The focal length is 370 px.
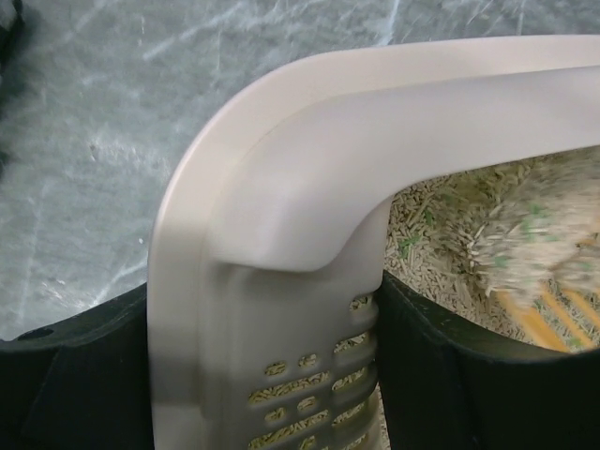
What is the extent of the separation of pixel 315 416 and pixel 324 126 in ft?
0.281

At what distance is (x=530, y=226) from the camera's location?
7.80 inches

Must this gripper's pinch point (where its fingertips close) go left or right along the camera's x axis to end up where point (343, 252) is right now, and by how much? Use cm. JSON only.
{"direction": "right", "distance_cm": 1.8}

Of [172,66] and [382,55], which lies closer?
[382,55]

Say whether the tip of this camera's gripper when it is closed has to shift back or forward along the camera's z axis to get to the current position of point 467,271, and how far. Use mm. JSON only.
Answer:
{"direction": "forward", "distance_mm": 49}

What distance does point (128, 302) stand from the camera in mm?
98

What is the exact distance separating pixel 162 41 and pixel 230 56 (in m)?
0.047

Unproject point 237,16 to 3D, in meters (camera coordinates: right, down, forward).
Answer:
(-0.044, -0.152, 0.262)

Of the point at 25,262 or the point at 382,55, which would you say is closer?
the point at 382,55

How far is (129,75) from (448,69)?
22.9cm

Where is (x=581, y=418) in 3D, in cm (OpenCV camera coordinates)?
(3.3, 2.2, 4.2)

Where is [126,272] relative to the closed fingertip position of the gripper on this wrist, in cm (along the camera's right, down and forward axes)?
(-11.1, 1.3, 9.9)

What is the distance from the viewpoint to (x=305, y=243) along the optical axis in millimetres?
86

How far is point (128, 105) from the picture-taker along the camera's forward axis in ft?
0.820

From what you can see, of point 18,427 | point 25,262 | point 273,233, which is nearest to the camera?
point 18,427

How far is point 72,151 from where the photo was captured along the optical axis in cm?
24.4

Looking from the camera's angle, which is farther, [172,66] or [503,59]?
[172,66]

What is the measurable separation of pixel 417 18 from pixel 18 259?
0.336 metres

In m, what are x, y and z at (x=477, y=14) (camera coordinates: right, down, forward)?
(0.145, -0.172, 0.293)

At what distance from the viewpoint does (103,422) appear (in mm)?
78

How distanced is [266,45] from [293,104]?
20.5 centimetres

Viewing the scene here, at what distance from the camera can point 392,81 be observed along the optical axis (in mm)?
93

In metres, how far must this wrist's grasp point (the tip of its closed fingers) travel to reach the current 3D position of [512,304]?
0.135

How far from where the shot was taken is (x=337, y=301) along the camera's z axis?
10.1cm

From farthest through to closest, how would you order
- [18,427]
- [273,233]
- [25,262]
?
[25,262] → [273,233] → [18,427]

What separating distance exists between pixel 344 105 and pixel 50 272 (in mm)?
240

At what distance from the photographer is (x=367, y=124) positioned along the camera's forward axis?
87 mm
